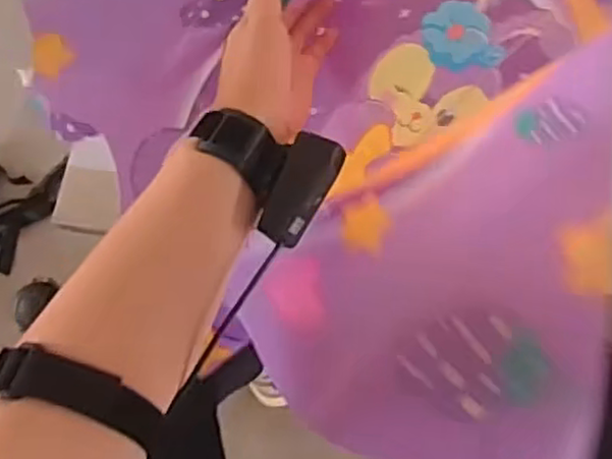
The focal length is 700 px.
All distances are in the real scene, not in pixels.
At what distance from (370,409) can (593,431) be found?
13.8 cm

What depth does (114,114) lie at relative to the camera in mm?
520

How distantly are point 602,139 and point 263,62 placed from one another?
0.219 m

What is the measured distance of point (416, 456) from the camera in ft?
1.465

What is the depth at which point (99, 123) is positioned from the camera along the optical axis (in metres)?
0.517

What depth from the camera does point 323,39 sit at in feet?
1.742

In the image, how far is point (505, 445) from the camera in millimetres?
441

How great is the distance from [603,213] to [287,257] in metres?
0.202

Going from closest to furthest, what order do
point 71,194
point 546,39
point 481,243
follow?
point 481,243
point 546,39
point 71,194

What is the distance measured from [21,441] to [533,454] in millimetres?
293

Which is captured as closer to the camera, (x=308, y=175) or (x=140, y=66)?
(x=308, y=175)

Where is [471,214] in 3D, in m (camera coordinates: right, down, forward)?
(0.103, -0.010, 0.426)

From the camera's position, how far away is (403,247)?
17.59 inches

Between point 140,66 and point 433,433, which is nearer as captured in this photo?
point 433,433

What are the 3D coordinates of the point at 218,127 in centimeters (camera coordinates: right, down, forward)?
(-5.4, -6.4, 43.4)

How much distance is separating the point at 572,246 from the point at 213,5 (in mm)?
289

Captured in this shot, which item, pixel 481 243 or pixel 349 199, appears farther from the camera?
pixel 349 199

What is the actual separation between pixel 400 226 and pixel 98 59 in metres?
0.246

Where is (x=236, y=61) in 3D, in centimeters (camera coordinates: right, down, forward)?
(-4.5, -11.0, 45.0)

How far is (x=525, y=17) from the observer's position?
51.9 centimetres

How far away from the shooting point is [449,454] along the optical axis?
0.445 m

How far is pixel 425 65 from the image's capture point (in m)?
0.527

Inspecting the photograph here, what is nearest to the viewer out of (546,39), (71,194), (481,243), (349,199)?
(481,243)
